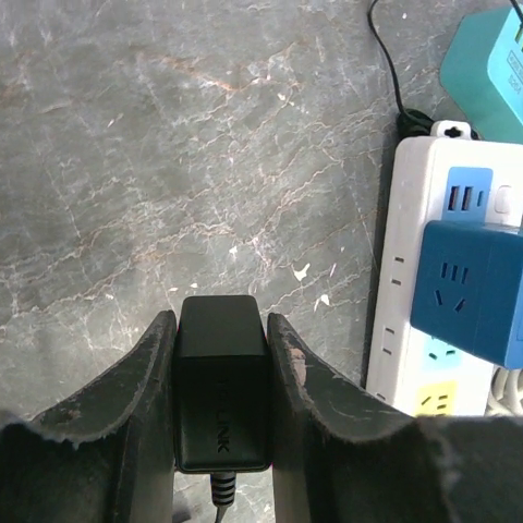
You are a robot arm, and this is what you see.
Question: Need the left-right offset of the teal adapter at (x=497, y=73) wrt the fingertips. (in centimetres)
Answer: It comes to 15.4 centimetres to the right.

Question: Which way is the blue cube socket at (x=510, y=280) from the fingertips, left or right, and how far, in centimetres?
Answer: Maybe 12.2 centimetres to the right.

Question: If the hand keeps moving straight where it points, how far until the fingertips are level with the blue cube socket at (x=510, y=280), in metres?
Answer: Roughly 0.040 metres ahead of the tips.

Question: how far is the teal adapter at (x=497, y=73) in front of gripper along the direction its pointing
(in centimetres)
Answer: Around 16.9 centimetres to go.

